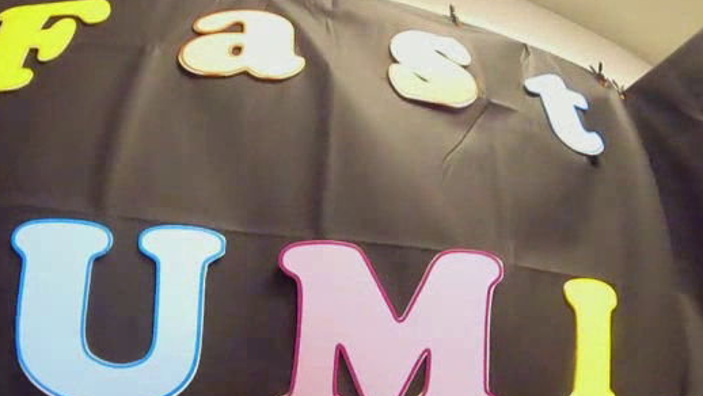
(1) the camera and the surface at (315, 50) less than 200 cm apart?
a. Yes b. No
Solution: a
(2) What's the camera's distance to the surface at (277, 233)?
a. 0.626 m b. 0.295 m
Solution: a
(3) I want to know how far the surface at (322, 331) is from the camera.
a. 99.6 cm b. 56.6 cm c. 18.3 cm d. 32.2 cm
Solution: b
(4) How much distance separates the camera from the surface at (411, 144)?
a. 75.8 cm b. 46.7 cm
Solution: a
